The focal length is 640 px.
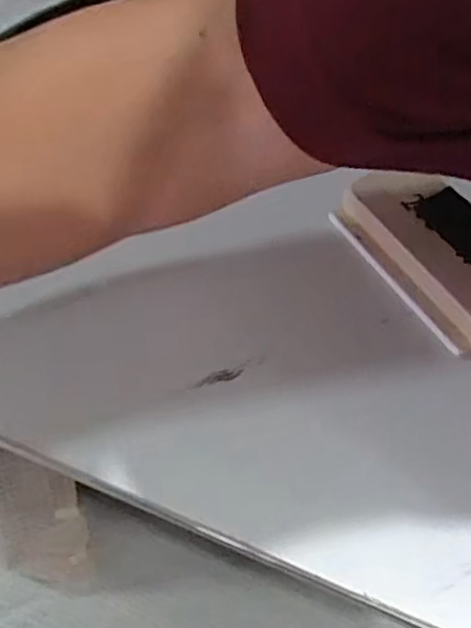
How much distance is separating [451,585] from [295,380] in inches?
4.23

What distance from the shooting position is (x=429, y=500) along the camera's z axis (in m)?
0.26

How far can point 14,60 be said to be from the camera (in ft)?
0.73

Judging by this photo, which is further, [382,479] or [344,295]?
[344,295]

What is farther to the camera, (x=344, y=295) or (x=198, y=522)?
(x=344, y=295)

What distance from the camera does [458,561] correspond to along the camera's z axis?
238 millimetres

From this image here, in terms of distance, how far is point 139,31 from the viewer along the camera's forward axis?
22.1cm

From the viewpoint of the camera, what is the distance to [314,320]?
304mm

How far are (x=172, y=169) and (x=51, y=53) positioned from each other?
2.07 inches

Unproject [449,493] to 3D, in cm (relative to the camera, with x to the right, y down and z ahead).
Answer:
(9.0, 7.5, 25.5)

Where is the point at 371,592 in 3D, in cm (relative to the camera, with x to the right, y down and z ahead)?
(5.2, 10.7, 23.4)

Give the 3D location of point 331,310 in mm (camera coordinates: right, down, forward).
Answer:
(47, -1, 305)

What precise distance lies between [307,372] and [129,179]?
0.12 m

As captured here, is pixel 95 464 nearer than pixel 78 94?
No

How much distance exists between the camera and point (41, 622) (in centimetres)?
83.7

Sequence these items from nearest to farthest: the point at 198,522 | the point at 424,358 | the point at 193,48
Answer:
the point at 193,48
the point at 198,522
the point at 424,358

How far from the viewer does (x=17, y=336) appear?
1.016 feet

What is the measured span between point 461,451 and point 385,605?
0.07m

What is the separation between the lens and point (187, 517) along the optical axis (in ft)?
0.84

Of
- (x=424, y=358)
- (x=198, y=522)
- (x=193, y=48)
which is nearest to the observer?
(x=193, y=48)

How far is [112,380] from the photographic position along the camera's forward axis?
29.2 centimetres

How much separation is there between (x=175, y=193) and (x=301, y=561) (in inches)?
5.91

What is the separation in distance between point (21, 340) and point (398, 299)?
180mm
